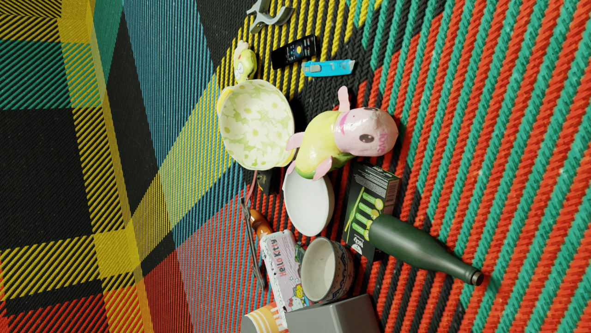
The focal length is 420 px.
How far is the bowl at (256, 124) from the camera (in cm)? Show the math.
Edge pixels: (255, 79), (255, 170)
Actual span ≈ 19.2 cm
Span in the image = 170 - 79 = 91 px
Distance = focal length · actual span / span in the image = 420 · 19.2 / 91 = 88.6 cm
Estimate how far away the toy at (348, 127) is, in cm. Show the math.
Edge pixels: (306, 178), (377, 108)
Actual span ≈ 16.7 cm
Span in the image = √((377 - 306)² + (178 - 108)²) = 100 px
Distance = focal length · actual span / span in the image = 420 · 16.7 / 100 = 70.1 cm
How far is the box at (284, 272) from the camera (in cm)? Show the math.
Edge pixels: (262, 237), (287, 327)
Actual span ≈ 19.8 cm
Span in the image = √((287 - 262)² + (327 - 237)²) = 93 px
Distance = focal length · actual span / span in the image = 420 · 19.8 / 93 = 89.4 cm
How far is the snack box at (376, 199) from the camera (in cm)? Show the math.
Edge pixels: (378, 166), (359, 253)
Actual span ≈ 14.7 cm
Span in the image = √((378 - 359)² + (253 - 166)²) = 89 px
Distance = focal length · actual span / span in the image = 420 · 14.7 / 89 = 69.4 cm
